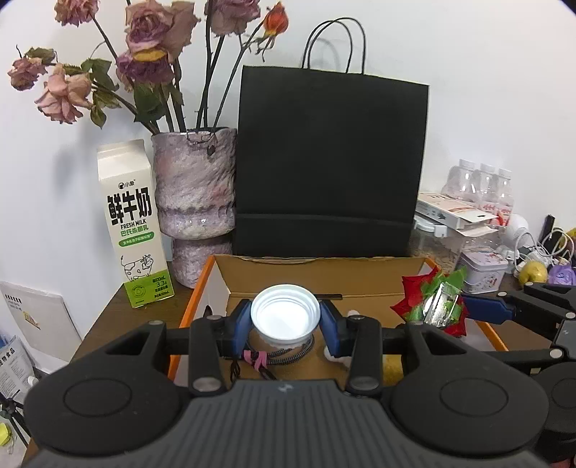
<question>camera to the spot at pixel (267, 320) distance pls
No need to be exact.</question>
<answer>0.14 m</answer>
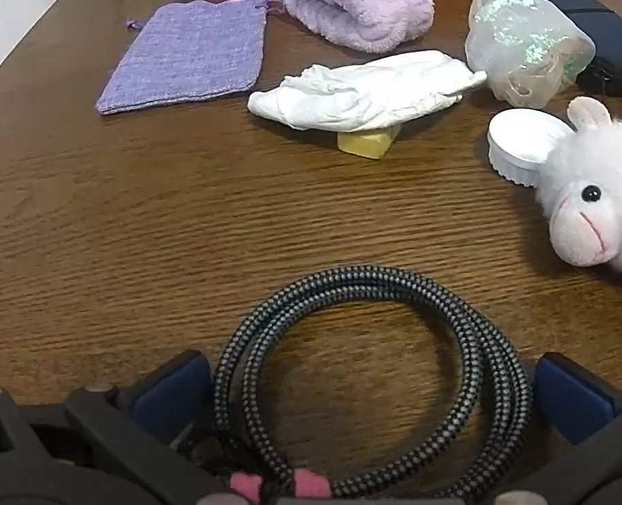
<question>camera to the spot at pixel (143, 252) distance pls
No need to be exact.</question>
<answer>0.20 m</answer>
